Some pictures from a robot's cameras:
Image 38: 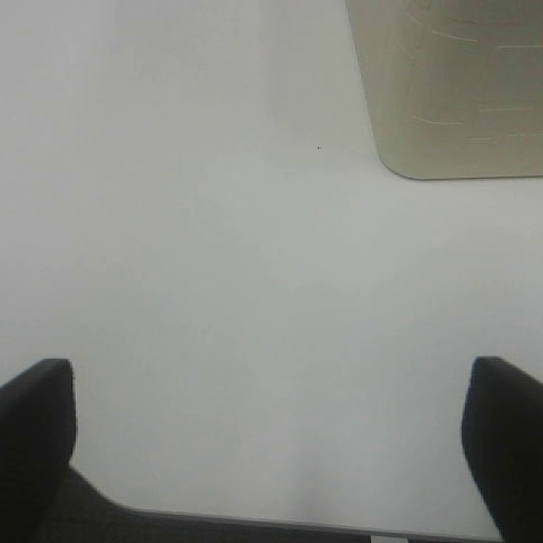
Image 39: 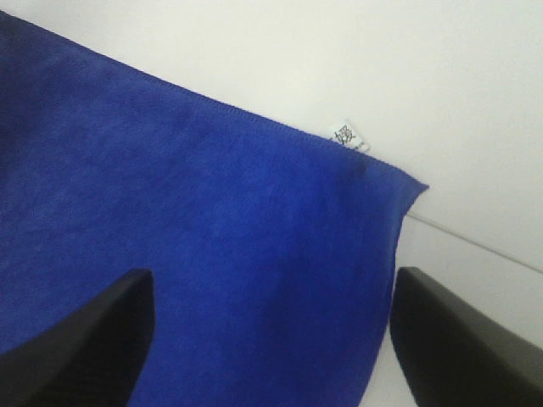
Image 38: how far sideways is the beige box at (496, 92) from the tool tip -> 14.5 centimetres right.
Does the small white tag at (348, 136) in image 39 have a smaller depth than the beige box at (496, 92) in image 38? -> Yes.
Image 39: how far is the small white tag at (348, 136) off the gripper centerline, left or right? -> 4.9 centimetres right.
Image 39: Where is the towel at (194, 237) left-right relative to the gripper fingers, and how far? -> 4.1 centimetres left.
